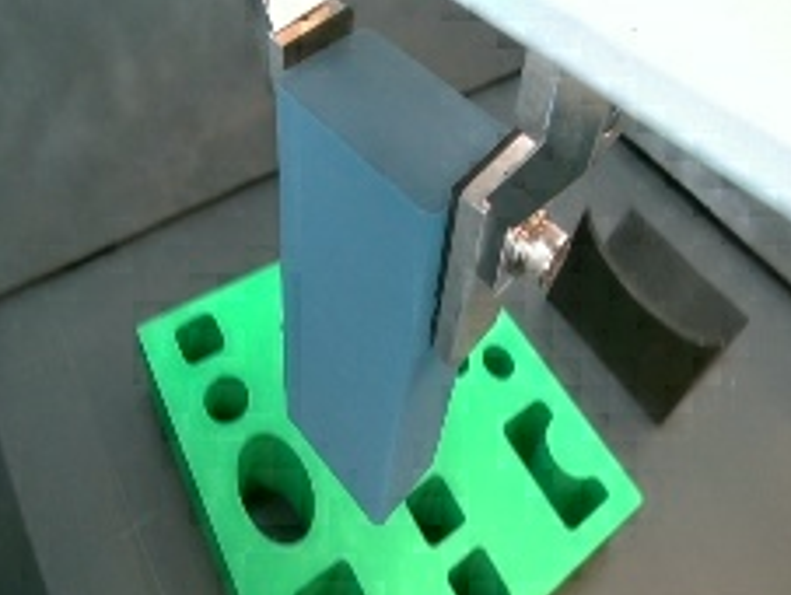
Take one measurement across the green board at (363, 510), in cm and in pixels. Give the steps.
Real span ≈ 23.4 cm
Edge pixels: (221, 565), (587, 424)
Apparent span = √((587 − 221)² + (565 − 424)²) = 392 px
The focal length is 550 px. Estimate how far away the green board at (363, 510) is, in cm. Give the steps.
Distance = focal length × real span ÷ apparent span = 550 × 23.4 ÷ 392 = 32.8 cm
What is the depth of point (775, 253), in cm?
52.7
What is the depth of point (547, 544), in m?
0.31
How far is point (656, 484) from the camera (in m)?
0.40
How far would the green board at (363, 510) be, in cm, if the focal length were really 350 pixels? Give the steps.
Distance = focal length × real span ÷ apparent span = 350 × 23.4 ÷ 392 = 20.9 cm
